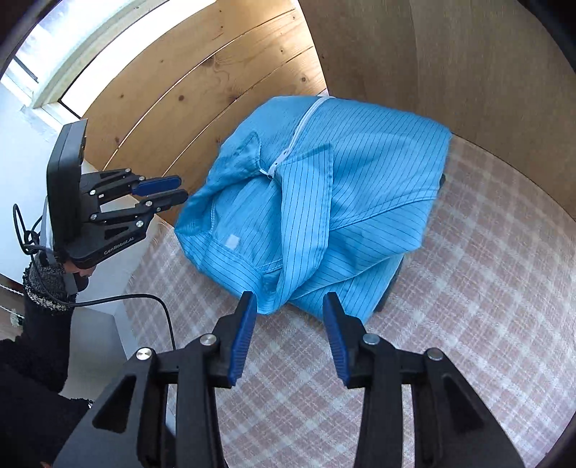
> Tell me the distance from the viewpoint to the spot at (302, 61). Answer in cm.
About 32.6 cm.
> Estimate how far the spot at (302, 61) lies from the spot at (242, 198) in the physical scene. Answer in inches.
roughly 12.7 in
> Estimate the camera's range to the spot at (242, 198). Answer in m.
It's 0.236 m away.
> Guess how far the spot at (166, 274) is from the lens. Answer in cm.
The depth is 35.3 cm.
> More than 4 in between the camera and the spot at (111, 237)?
Yep.
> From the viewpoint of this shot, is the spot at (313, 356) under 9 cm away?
Nope.
